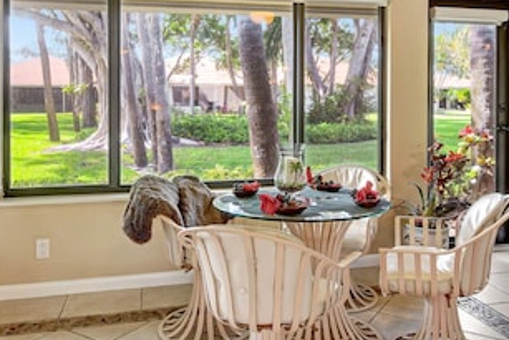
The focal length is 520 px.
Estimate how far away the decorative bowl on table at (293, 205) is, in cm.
252.8
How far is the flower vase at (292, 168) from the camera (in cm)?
289.5
